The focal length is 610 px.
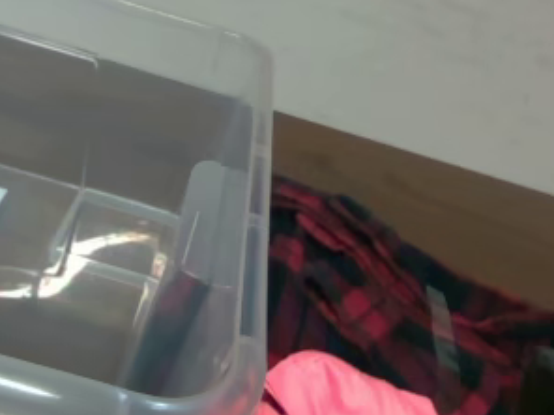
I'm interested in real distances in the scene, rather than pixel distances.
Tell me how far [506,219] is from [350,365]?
1.145ft

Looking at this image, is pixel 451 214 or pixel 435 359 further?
pixel 451 214

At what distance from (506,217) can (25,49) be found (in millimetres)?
451

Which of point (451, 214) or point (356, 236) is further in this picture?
point (451, 214)

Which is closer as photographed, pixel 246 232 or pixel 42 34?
pixel 246 232

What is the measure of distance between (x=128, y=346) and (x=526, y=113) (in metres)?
0.481

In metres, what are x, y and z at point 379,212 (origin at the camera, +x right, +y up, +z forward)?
(0.083, -0.003, 0.521)

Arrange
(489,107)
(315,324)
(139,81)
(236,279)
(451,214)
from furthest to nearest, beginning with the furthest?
(489,107) → (451,214) → (139,81) → (315,324) → (236,279)

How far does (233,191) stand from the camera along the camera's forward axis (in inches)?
8.68

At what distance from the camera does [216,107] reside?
1.109 ft

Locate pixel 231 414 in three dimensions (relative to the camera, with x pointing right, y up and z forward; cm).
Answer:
(-1.1, -4.7, 14.0)

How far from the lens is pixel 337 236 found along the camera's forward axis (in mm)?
370

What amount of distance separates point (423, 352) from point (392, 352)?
0.073ft

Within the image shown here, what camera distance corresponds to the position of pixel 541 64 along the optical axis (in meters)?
0.597

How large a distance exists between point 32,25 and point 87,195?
0.112 meters

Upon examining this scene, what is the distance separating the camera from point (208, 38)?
1.038ft

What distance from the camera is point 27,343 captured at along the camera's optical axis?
11.18 inches

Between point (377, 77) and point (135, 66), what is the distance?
329 millimetres

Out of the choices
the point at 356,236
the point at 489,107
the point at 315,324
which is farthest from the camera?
the point at 489,107

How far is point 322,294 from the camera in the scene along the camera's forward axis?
0.316 meters

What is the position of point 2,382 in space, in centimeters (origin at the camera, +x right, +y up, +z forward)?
(-5.6, -3.6, 12.1)

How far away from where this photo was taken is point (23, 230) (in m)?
0.337

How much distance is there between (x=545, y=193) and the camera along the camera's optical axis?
66.6 centimetres
